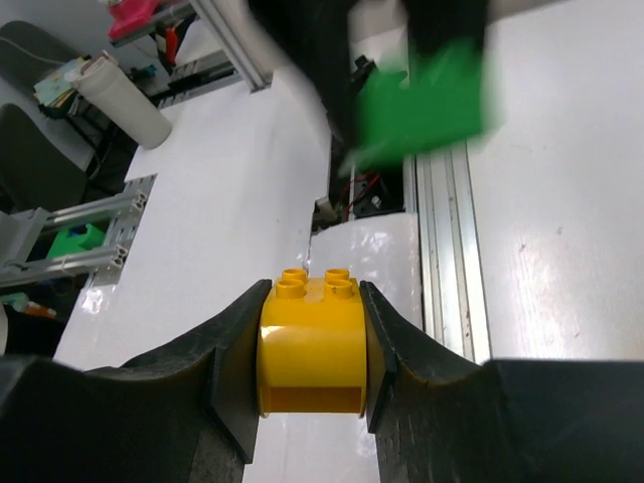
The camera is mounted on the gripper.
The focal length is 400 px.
In camera coordinates, the spot at (109, 46) has a depth of 222.1 cm.
Looking at the spot at (386, 288) and the spot at (100, 89), the camera sits closer to the spot at (386, 288).
The range from the camera to the spot at (535, 218) is 43.7 cm.
